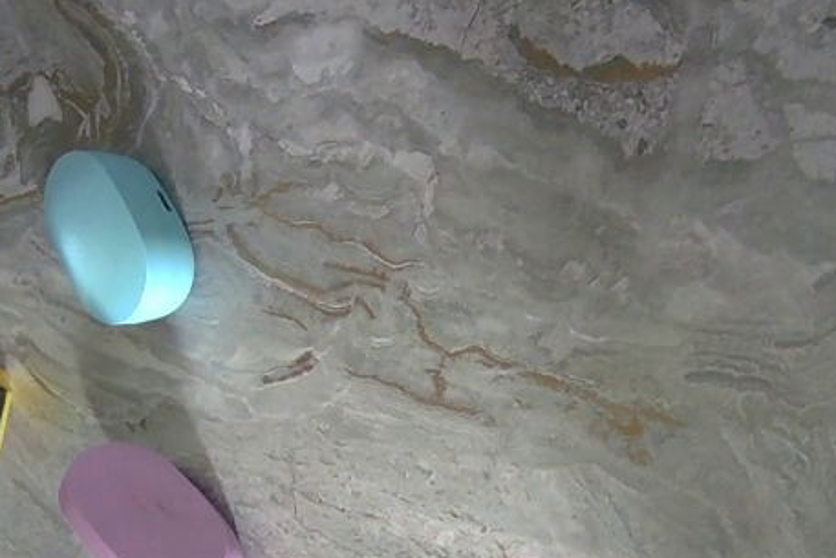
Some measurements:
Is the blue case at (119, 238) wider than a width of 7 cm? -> No.
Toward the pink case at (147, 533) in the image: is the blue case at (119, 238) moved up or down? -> down
